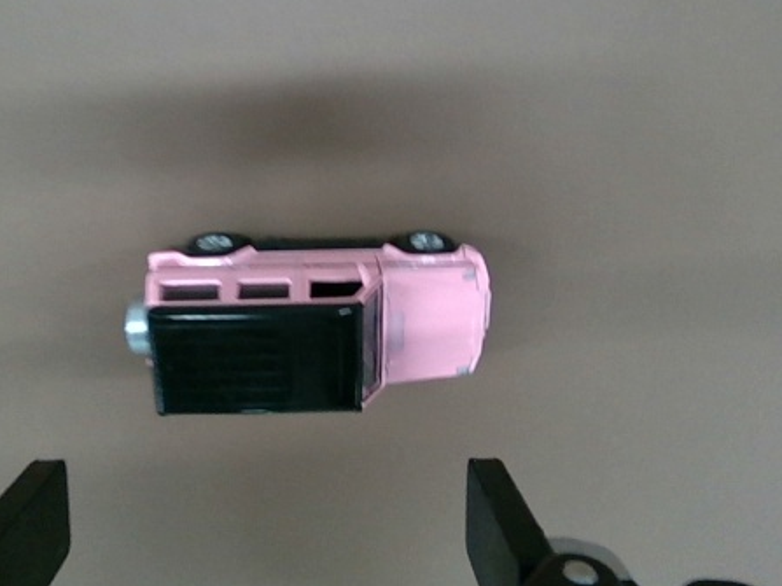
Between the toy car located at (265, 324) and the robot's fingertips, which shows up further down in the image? the robot's fingertips
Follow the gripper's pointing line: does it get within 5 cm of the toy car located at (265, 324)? yes
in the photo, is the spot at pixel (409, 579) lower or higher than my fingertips lower
